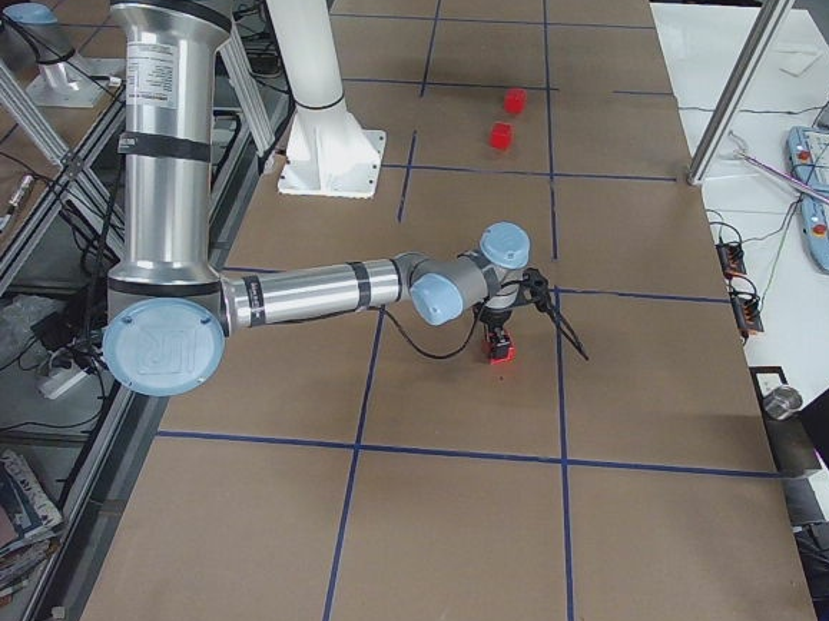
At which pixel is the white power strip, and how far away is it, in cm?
(62, 374), 187.6 cm
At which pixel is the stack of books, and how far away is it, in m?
(39, 527), 1.544 m
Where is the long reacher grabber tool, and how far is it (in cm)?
(773, 170), 161.7 cm
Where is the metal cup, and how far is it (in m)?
(781, 402), 1.085 m
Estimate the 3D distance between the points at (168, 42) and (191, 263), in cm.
23.0
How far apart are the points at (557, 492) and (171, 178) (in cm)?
80.2
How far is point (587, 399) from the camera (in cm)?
108.1
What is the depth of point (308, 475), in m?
0.991
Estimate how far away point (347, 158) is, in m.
1.422
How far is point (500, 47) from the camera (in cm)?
184.8
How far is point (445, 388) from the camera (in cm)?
109.2
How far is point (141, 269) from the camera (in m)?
0.569
